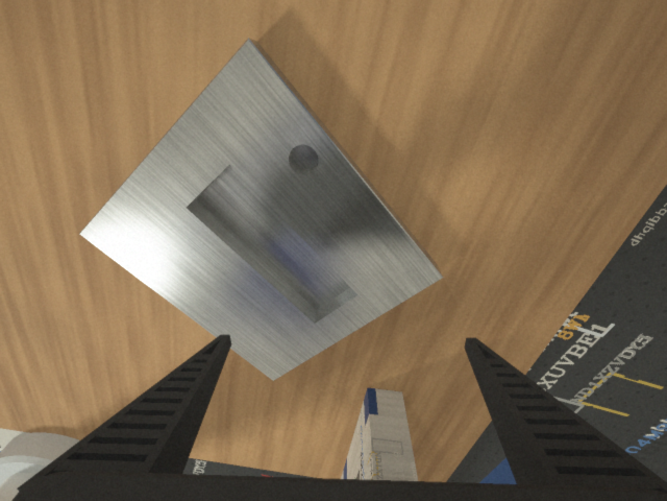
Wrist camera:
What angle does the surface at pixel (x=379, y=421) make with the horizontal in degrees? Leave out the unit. 90
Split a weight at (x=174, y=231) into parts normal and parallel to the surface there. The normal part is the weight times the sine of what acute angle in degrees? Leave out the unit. 90
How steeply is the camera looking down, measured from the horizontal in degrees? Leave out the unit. 62
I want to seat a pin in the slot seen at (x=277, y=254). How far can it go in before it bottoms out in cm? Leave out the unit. 1
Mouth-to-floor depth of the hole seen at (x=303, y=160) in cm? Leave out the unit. 1
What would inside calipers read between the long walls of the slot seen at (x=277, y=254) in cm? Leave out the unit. 3
